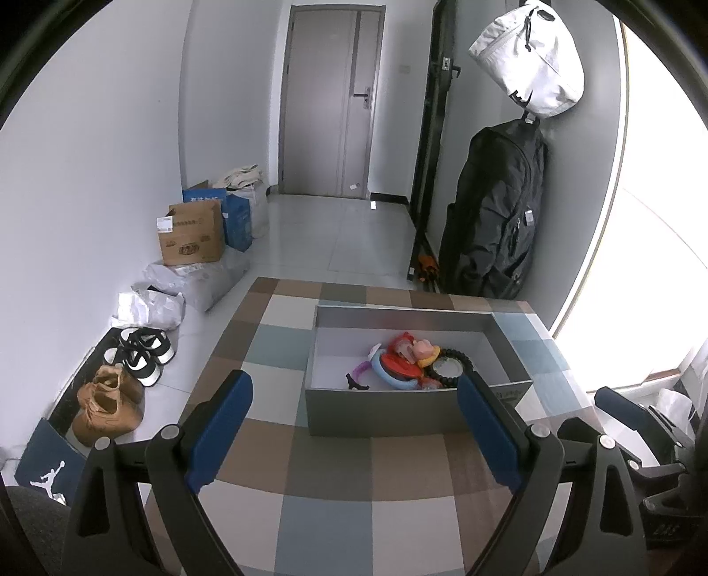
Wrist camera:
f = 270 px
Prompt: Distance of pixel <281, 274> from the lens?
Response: Estimated at 122.6 cm.

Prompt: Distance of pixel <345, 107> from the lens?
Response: Estimated at 193.4 cm.

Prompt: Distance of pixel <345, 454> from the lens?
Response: Estimated at 19.0 cm.

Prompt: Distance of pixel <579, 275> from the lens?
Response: Estimated at 36.9 cm.

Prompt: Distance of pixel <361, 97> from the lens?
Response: Estimated at 186.7 cm.

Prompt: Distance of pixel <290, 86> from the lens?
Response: Estimated at 181.3 cm.

